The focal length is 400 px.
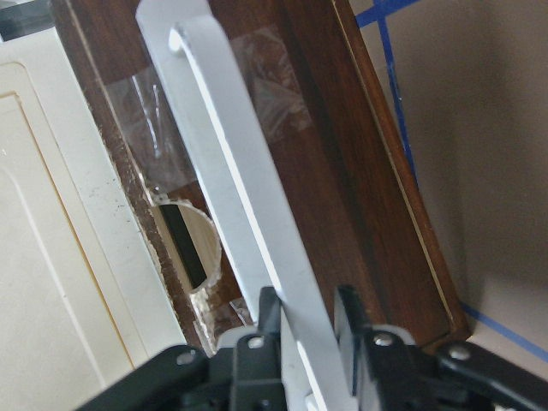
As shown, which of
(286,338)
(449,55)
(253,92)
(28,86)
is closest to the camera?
(286,338)

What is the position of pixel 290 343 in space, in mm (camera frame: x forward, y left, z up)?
(158, -4, -55)

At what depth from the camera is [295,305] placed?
0.445 feet

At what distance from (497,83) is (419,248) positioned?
0.471 ft

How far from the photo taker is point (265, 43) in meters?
0.20

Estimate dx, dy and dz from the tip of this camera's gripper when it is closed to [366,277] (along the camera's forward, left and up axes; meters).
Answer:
(0.145, -0.054, -0.017)

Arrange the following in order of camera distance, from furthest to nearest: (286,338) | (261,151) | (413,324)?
(413,324), (286,338), (261,151)

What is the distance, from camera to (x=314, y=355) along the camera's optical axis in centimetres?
13.8

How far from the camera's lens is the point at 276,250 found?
134 millimetres

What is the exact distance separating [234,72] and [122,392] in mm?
97

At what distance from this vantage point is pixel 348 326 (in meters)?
0.13

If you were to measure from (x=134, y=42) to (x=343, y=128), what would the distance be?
0.506 feet

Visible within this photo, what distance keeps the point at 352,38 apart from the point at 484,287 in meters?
0.21

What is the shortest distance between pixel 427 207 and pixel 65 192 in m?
0.26

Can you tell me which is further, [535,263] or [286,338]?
[535,263]

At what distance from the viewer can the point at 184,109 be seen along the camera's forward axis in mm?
152

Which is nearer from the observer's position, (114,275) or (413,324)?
(114,275)

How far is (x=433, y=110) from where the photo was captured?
0.876 ft

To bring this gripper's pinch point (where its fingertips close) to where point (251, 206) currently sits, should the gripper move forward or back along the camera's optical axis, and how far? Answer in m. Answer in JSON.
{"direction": "back", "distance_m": 0.027}

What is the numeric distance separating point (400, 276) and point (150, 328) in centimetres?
18.8

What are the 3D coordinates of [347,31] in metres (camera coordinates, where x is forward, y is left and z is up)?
(0.305, -0.051, 0.131)

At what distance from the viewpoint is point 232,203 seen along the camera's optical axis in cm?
15.5

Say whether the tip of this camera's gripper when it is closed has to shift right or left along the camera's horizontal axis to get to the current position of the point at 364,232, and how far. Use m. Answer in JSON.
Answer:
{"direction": "right", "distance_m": 0.052}

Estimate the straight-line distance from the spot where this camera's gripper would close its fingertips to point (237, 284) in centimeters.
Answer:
3.0

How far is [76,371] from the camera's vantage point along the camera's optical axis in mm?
266

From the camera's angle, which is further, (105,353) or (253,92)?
(105,353)

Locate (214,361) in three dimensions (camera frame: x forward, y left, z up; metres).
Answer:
(0.110, 0.018, -0.043)
